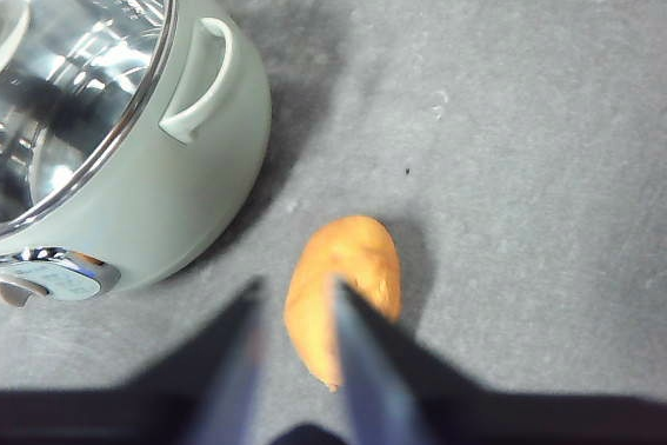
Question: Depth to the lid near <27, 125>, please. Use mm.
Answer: 447 mm

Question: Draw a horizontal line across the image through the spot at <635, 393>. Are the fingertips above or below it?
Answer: Above

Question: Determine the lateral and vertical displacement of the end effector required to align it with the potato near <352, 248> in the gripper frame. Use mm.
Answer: Right: 29 mm / down: 66 mm

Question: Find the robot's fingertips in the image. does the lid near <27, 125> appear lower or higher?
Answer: Higher

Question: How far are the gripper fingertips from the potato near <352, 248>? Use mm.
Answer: 163 mm

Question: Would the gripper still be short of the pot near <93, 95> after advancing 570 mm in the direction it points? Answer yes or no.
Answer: No

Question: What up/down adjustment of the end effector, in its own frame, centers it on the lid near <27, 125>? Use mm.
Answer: Down: 42 mm

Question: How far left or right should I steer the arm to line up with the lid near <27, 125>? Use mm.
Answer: Left: 227 mm

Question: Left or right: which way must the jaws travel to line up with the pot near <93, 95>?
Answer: Left

